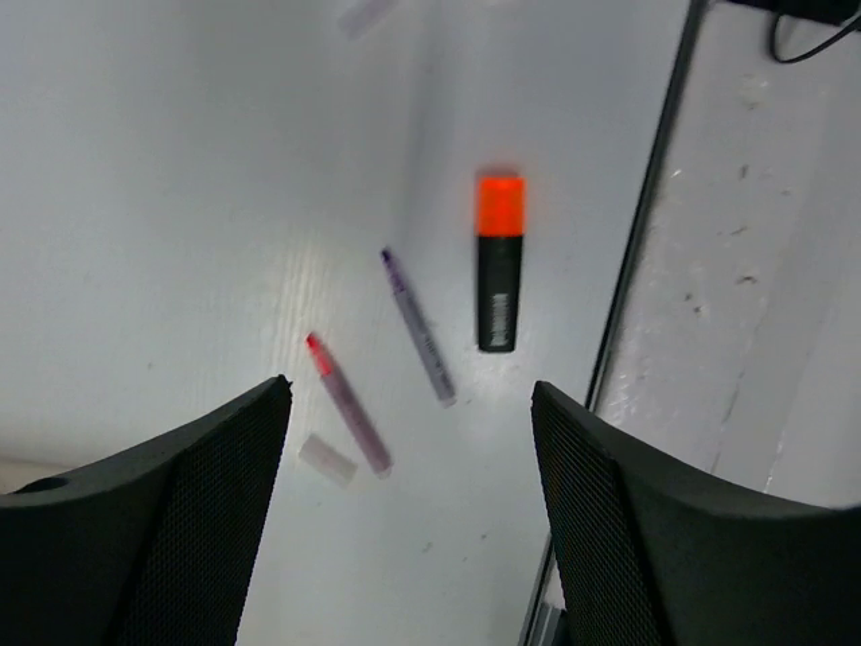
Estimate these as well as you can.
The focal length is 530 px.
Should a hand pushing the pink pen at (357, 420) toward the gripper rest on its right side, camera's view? no
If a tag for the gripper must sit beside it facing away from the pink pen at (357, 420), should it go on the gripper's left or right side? right
